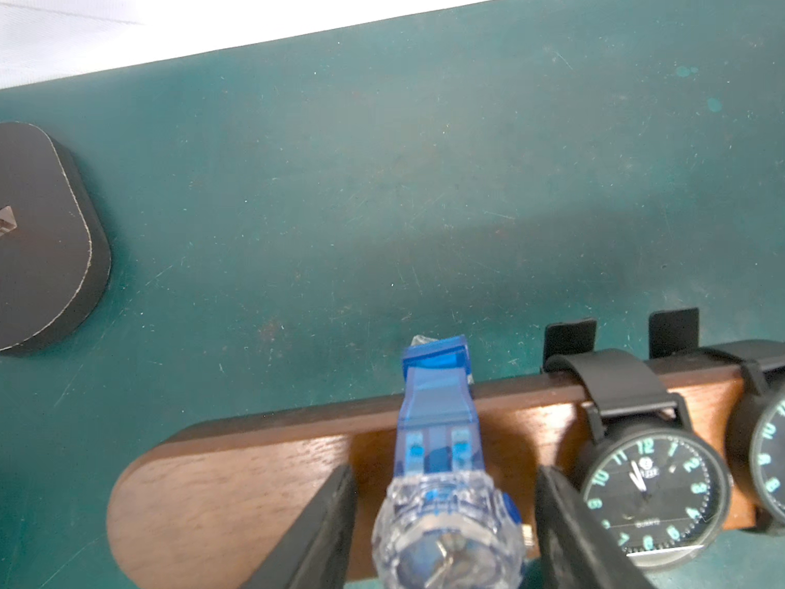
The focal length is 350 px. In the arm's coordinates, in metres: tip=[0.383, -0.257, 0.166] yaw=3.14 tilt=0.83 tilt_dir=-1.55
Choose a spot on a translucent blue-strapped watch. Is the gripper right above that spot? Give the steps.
Translucent blue-strapped watch: at (448, 549)
Spot straight below the gripper: (445, 487)
Offset right in the image ~ 0.001 m
Offset up in the image ~ -0.008 m
Image right, in the arm's axes = (cos(yaw), sin(yaw)) = (cos(3.14), sin(3.14)) = (-1.000, 0.002)
Image up, in the arm's axes = (-sin(yaw), cos(yaw)) = (-0.002, -1.000)
Move = offset right * image right + offset up * image up = 0.001 * (-1.000, 0.002) + (-0.008) * (-0.002, -1.000) = (-0.001, 0.008) m
Target = tip + move = (0.383, -0.257) + (-0.001, 0.008) = (0.382, -0.249) m
Distance to move = sqrt((-0.001)**2 + 0.008**2) = 0.008 m
Lined up (within 0.02 m)? 0.008 < 0.02, so yes
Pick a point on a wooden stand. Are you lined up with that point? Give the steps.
Wooden stand: at (207, 499)
Spot straight below the gripper: (445, 487)
Offset right in the image ~ -0.067 m
Offset up in the image ~ -0.003 m
Image right, in the arm's axes = (cos(yaw), sin(yaw)) = (cos(3.14), sin(3.14)) = (-1.000, 0.002)
Image up, in the arm's axes = (-sin(yaw), cos(yaw)) = (-0.002, -1.000)
Move = offset right * image right + offset up * image up = -0.067 * (-1.000, 0.002) + (-0.003) * (-0.002, -1.000) = (0.067, 0.003) m
Target = tip + move = (0.383, -0.257) + (0.067, 0.003) = (0.450, -0.254) m
Distance to move = sqrt(0.067**2 + 0.003**2) = 0.067 m
Lined up (within 0.02 m)? 0.067 >= 0.02, so no
